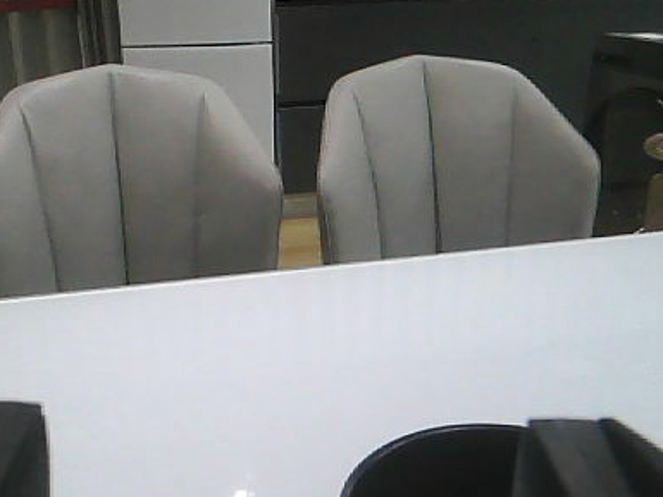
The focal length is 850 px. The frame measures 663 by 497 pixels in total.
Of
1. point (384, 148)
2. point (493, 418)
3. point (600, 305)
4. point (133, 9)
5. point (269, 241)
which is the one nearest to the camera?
point (493, 418)

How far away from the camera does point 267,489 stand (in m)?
0.57

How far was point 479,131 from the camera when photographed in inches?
54.51

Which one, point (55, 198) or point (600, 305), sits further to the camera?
point (55, 198)

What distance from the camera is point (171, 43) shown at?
2.70 meters

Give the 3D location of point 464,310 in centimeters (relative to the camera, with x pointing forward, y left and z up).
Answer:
(85.2, -13.2, -6.2)

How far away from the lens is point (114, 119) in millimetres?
1258

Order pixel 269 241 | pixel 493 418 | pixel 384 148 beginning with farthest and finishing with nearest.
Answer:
pixel 384 148 > pixel 269 241 > pixel 493 418

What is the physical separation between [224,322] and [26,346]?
18.7 centimetres

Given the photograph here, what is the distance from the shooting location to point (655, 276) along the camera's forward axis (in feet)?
3.07

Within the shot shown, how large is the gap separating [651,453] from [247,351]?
0.68 metres

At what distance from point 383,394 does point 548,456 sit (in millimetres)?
601

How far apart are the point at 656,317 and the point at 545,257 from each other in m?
0.18

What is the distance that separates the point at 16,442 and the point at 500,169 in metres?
1.34

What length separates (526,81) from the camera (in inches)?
55.31

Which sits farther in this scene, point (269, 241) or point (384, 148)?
point (384, 148)

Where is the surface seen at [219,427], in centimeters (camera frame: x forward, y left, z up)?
(64.7, 8.6, -13.8)

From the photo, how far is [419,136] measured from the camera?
137.5cm

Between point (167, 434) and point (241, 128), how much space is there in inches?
27.82

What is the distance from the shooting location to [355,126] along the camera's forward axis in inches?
51.49

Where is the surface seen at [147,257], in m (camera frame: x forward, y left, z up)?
(1.282, 0.281, -0.013)

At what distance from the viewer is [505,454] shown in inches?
18.95

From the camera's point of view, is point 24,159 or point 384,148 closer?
point 24,159
